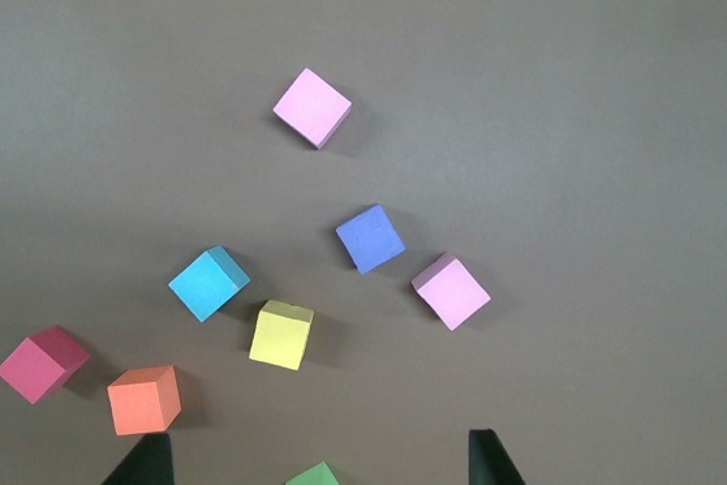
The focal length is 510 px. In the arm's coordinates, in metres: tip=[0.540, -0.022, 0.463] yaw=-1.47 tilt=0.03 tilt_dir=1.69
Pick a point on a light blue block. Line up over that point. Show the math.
Light blue block: pixel (214, 278)
Where the gripper would land: (353, 264)
Offset right in the picture ≈ -0.157 m
Offset up in the picture ≈ -0.012 m
Picture right, in the arm's axes = (cos(yaw), sin(yaw)) = (cos(-1.47), sin(-1.47)) = (0.101, -0.995)
Picture up, in the arm's axes = (-sin(yaw), cos(yaw)) = (0.995, 0.101)
Move = offset right × picture right + offset up × picture up = -0.157 × (0.101, -0.995) + (-0.012) × (0.995, 0.101) = (-0.028, 0.155) m
Target = tip + move = (0.540, -0.022) + (-0.028, 0.155) = (0.512, 0.133) m
Length of the move = √((-0.028)² + 0.155²) = 0.158 m
Already lined up (within 0.02 m)? 0.158 ≥ 0.02, so no
